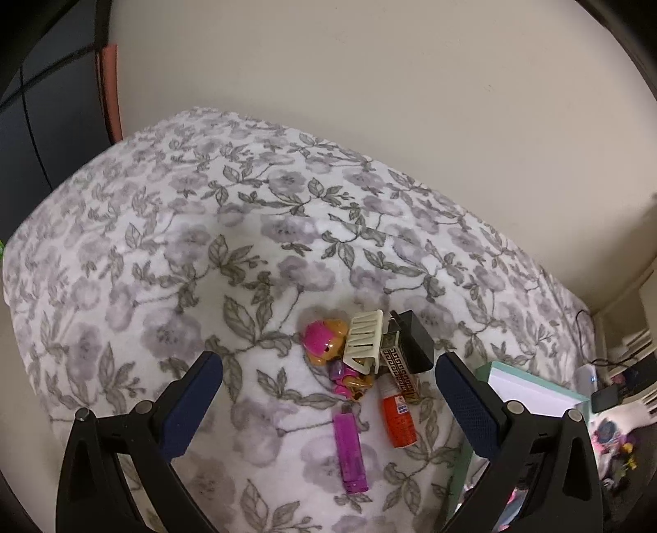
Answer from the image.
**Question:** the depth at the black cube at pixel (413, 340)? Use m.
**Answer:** ~0.209 m.

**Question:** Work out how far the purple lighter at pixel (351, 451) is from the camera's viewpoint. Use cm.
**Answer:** ~18.3 cm.

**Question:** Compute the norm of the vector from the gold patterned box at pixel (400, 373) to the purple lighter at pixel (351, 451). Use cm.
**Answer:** ~8.3 cm.

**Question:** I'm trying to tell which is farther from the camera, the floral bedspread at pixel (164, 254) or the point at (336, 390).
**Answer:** The floral bedspread at pixel (164, 254).

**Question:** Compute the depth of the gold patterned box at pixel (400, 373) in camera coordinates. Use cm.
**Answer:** ~20.3 cm.

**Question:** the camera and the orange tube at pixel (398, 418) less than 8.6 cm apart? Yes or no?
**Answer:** No.

